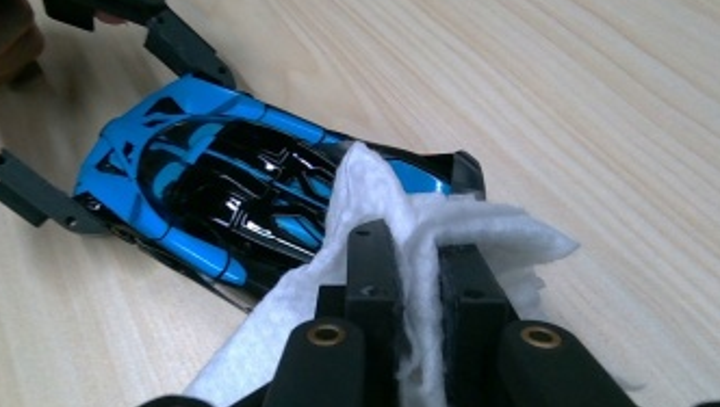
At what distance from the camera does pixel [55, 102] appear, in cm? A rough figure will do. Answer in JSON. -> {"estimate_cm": 22}
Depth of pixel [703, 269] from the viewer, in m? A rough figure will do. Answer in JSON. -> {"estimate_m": 0.15}
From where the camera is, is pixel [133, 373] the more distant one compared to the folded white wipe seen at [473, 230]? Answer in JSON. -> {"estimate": true}
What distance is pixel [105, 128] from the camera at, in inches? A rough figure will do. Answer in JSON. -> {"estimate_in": 7}
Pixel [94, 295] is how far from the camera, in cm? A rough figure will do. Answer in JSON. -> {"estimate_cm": 16}
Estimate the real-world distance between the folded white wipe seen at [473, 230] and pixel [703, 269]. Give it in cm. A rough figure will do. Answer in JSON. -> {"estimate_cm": 10}
